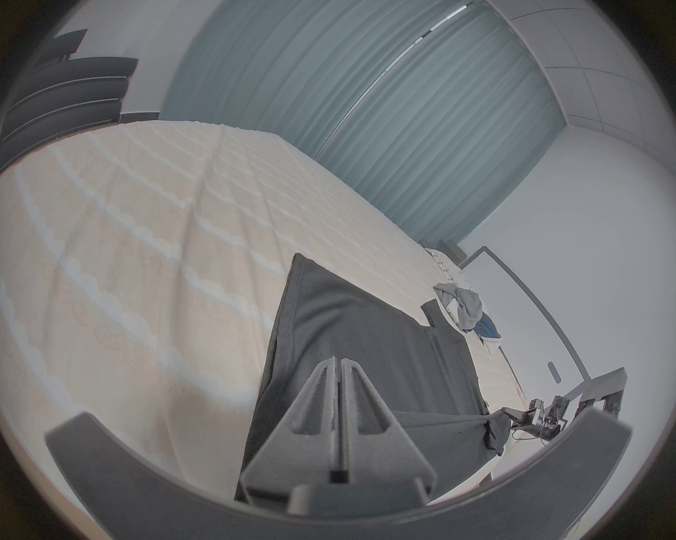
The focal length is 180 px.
Q1. depth from camera for the spot at (358,268)
Answer in mm.
A1. roughly 384 mm

Q2. I want to know how far the spot at (411,160) is from the camera. Answer in mm.
A2. roughly 1362 mm

Q3. What's the depth of the spot at (202,393) in this frame? Answer in mm.
A3. roughly 94 mm

Q4. Give me the depth of the spot at (458,406). Answer in mm.
A4. roughly 262 mm

Q5. Is the spot at (216,167) farther from the camera than the spot at (274,124), or is it the other way around?
A5. the spot at (274,124)

Q6. I'd like the distance from the camera to the spot at (315,117). Answer in mm.
A6. roughly 1174 mm

Q7. Taking depth into account, what's the distance between the spot at (315,117) and the spot at (274,124)? Answer in mm.
A7. roughly 347 mm

